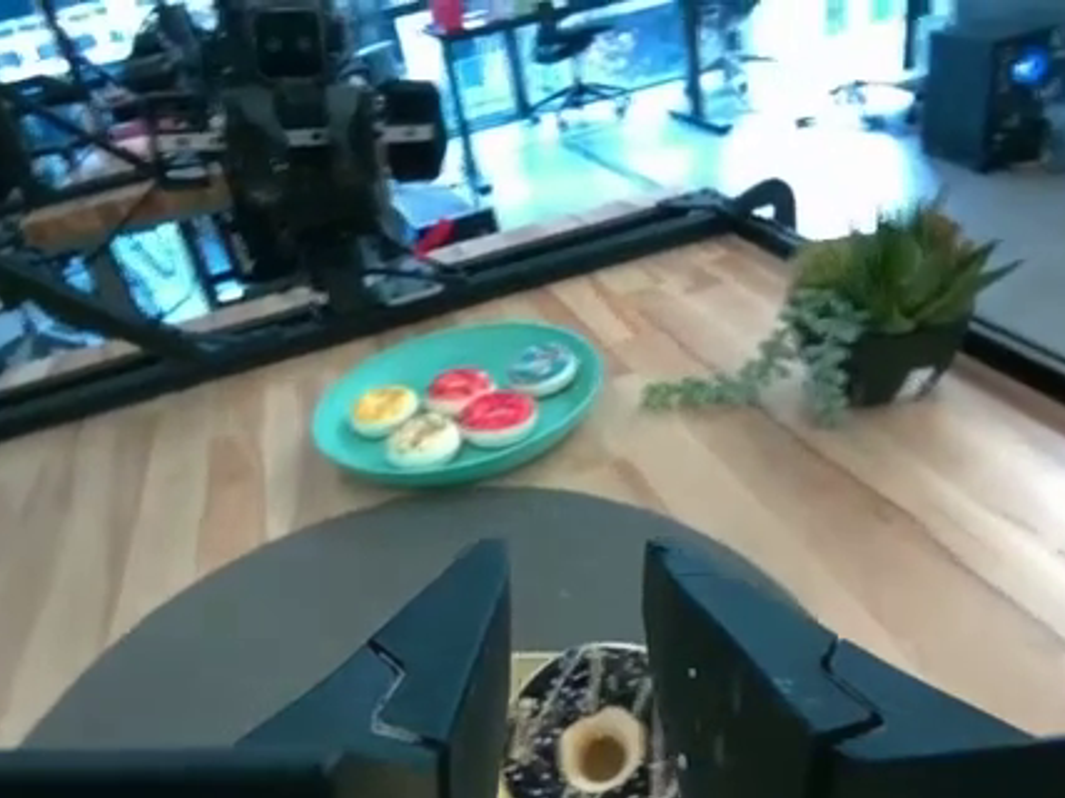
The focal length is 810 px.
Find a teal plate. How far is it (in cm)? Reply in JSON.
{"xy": [487, 345], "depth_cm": 61.3}
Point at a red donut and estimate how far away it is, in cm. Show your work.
Position in the image: (500, 420)
Edges: (460, 418), (537, 418)
Size in the image = 537 - 460 = 77 px
True size: about 5.0 cm
Distance = focal length * true size / size in the image = 810 * 5.0 / 77 = 52.6 cm
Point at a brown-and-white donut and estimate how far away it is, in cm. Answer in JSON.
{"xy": [587, 796], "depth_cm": 26.1}
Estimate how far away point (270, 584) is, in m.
0.45
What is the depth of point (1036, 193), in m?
2.93
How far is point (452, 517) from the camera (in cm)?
46.5
